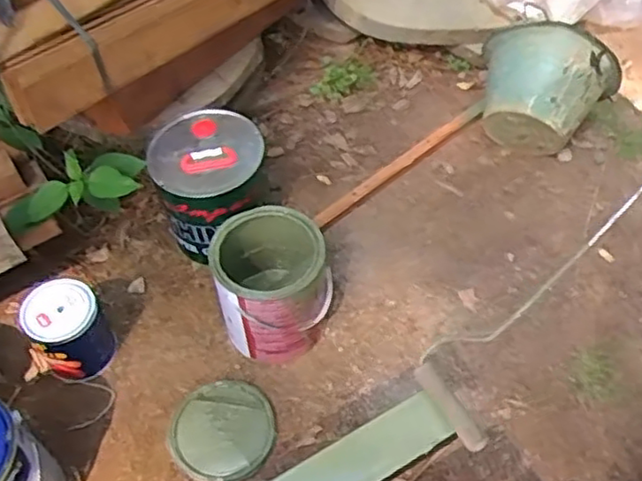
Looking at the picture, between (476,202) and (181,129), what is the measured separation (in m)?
0.548

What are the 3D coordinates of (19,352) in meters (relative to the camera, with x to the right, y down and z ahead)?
(-0.487, 0.181, 1.100)

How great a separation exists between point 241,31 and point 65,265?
1.712 ft

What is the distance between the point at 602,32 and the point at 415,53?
1.446ft

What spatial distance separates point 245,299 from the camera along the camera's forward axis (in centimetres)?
93.8

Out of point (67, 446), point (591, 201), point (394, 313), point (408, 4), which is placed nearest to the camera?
point (67, 446)

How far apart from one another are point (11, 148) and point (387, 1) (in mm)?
799

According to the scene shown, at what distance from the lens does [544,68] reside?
1200 millimetres

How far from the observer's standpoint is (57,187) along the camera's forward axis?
1084 millimetres

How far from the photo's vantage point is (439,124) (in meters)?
1.394

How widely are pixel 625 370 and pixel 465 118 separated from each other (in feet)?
1.879

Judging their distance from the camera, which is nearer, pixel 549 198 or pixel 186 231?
pixel 186 231

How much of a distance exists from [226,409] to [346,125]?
0.632 meters

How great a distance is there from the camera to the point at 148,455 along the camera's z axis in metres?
1.004

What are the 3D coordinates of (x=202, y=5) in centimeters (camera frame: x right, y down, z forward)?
(-19.0, -37.5, 108.5)

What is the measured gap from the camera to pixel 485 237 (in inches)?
47.52

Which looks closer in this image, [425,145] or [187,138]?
[187,138]

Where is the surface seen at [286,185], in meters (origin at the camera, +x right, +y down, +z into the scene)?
(-0.064, -0.104, 1.283)

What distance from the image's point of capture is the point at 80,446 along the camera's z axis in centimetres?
101.4

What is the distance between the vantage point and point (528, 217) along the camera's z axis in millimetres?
1243

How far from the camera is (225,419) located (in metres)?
1.019

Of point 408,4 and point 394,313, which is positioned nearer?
point 394,313

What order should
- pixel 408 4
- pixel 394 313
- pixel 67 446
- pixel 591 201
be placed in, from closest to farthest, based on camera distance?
pixel 67 446, pixel 394 313, pixel 591 201, pixel 408 4
